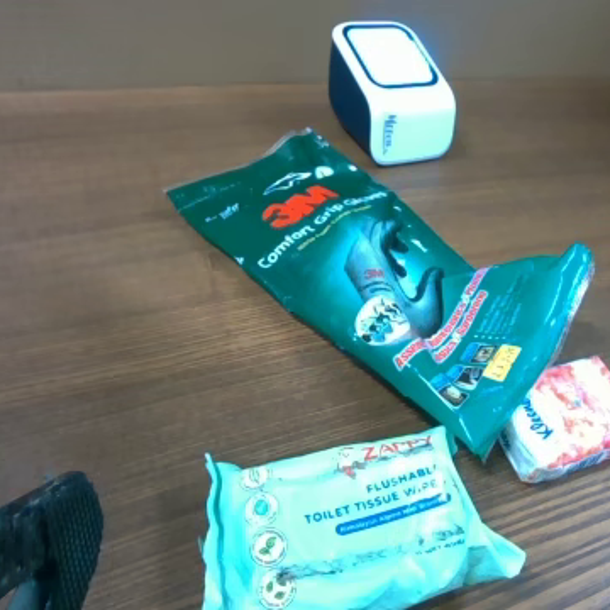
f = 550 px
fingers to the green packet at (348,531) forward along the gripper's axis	8.7 cm.
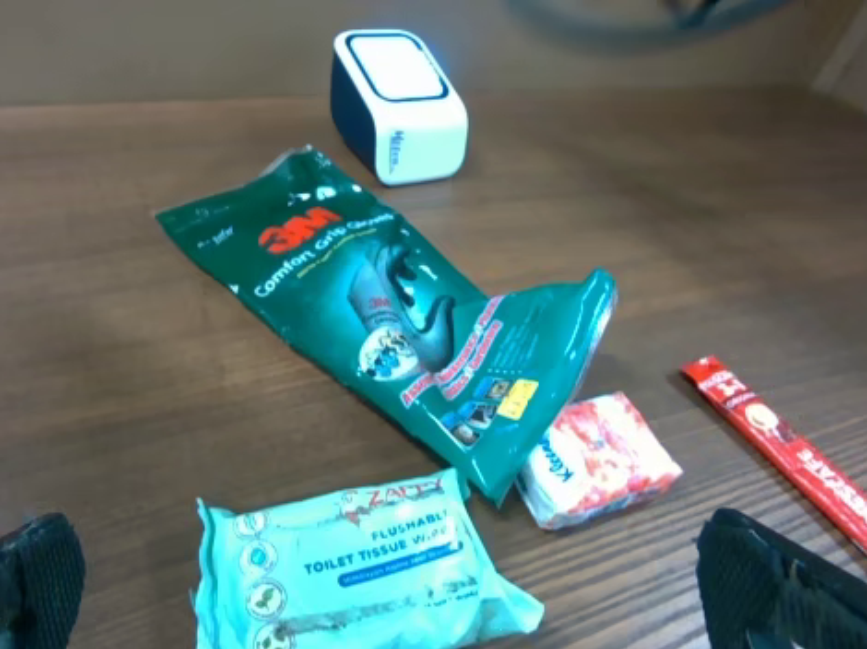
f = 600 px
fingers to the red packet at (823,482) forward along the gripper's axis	17.6 cm.
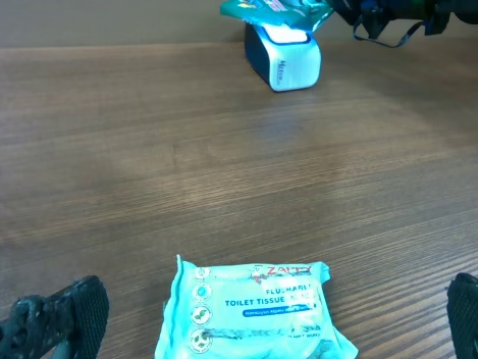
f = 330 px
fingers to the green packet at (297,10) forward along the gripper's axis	42.9 cm.
